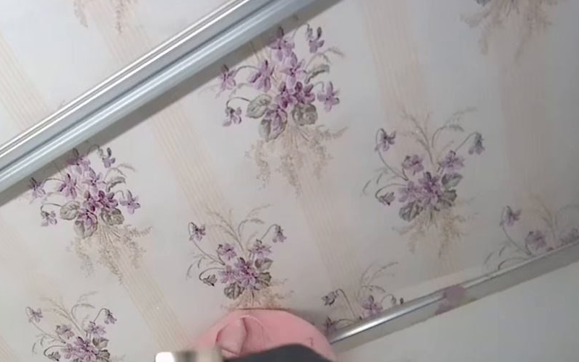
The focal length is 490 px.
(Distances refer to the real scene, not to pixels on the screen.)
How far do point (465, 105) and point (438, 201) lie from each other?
0.103 meters

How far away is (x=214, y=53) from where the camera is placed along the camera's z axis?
445 millimetres

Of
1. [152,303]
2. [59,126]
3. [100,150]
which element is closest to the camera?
[59,126]

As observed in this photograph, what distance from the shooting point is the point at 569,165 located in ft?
2.147

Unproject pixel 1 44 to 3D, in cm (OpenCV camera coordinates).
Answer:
(-26.9, -12.6, 42.8)

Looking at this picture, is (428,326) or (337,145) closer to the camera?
(337,145)

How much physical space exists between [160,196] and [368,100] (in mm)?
232

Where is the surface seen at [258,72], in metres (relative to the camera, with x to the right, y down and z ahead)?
(-0.036, -0.098, 0.517)

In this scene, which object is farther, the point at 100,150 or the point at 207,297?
the point at 207,297

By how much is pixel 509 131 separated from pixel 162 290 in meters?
0.407

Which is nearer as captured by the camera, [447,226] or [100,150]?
[100,150]

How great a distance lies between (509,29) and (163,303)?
440mm

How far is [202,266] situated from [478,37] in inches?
13.64

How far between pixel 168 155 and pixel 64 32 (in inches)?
6.12

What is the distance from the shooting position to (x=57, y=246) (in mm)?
525

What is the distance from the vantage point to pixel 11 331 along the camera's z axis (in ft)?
1.788

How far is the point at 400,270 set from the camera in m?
0.670

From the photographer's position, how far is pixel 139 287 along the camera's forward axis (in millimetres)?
577

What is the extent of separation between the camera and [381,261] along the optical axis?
656 mm

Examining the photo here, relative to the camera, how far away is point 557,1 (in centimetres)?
56.6

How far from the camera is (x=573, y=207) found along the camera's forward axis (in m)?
0.681

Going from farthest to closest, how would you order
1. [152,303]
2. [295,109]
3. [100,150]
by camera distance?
[152,303], [295,109], [100,150]

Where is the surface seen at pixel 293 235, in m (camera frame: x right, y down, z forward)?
(0.001, 0.062, 0.609)
